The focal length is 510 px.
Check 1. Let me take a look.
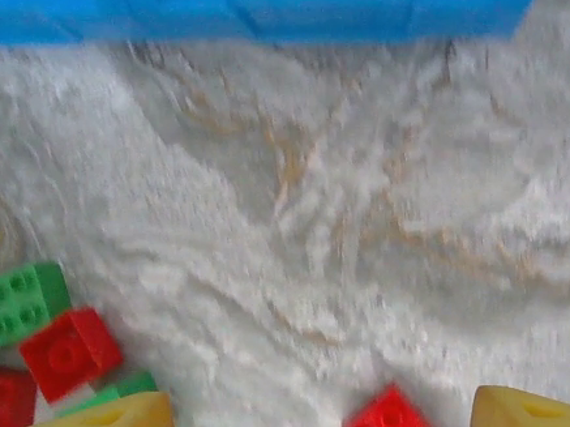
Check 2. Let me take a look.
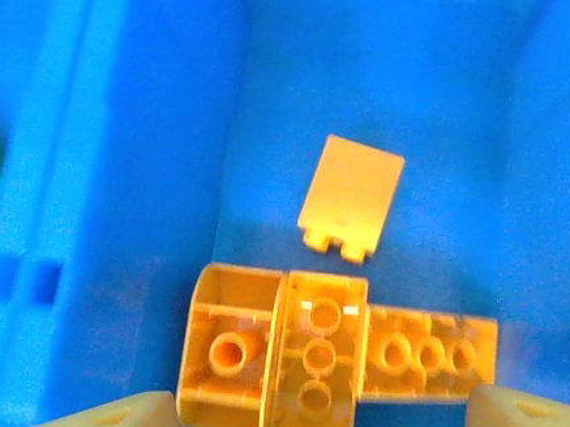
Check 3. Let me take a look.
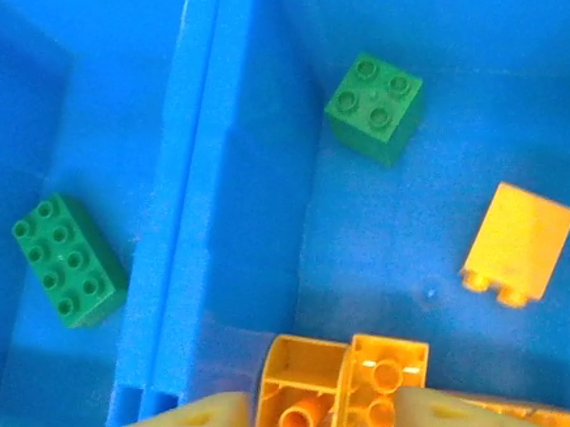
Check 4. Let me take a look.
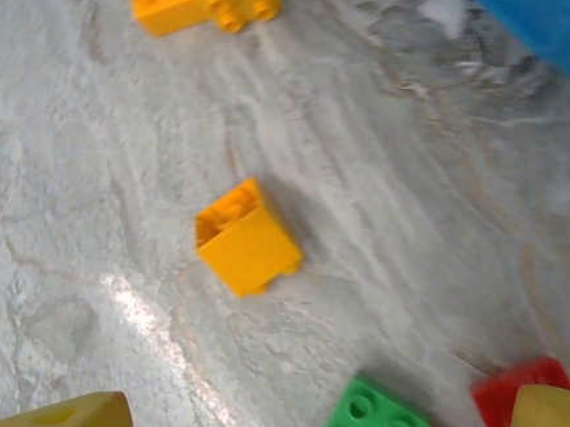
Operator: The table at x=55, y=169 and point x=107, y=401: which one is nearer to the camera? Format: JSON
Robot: {"estimate": "point x=107, y=401"}
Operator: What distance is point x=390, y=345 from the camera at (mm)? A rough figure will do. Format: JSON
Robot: {"estimate_mm": 200}
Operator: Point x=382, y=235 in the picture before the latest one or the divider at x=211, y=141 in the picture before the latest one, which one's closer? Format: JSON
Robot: {"estimate": "divider at x=211, y=141 in the picture before the latest one"}
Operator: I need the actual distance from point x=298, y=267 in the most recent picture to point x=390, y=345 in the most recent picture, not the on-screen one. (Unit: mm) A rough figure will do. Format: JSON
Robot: {"estimate_mm": 49}
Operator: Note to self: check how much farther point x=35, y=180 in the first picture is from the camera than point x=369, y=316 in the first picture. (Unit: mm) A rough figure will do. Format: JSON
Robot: {"estimate_mm": 40}
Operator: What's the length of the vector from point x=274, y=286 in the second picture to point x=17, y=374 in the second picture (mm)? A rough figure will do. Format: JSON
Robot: {"estimate_mm": 99}
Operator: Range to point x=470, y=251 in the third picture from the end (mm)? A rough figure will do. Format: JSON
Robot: {"estimate_mm": 217}
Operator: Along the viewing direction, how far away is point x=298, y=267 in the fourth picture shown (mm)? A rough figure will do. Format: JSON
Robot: {"estimate_mm": 213}
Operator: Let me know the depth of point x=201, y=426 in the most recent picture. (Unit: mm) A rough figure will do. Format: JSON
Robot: {"estimate_mm": 213}
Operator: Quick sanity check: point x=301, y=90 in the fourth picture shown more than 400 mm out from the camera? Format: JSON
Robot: {"estimate": false}
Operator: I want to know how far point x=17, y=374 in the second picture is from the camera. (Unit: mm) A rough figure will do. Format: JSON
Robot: {"estimate_mm": 120}
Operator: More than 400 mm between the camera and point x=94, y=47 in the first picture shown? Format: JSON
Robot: {"estimate": false}
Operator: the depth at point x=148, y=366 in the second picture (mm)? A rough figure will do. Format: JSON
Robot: {"estimate_mm": 173}
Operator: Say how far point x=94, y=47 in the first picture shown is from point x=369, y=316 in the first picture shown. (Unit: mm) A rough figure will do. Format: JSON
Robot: {"estimate_mm": 196}
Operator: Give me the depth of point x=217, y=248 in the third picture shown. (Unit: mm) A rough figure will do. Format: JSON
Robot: {"estimate_mm": 153}
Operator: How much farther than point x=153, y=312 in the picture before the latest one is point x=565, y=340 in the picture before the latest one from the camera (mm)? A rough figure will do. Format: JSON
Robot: {"estimate_mm": 68}
